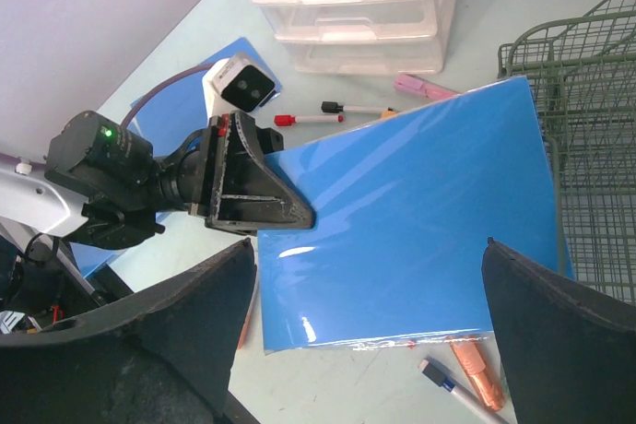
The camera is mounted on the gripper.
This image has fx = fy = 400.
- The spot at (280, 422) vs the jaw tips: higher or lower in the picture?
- In the picture, the spot at (280, 422) appears lower than the jaw tips.
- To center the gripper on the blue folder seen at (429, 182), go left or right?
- Right, no doubt.
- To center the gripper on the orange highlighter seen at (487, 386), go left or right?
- Right, no doubt.
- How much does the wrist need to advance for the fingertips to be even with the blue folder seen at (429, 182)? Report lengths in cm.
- About 10.4 centimetres.
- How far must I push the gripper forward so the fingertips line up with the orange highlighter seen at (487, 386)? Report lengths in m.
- Something like 0.020 metres.
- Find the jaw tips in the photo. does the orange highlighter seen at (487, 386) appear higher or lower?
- In the photo, the orange highlighter seen at (487, 386) appears lower than the jaw tips.
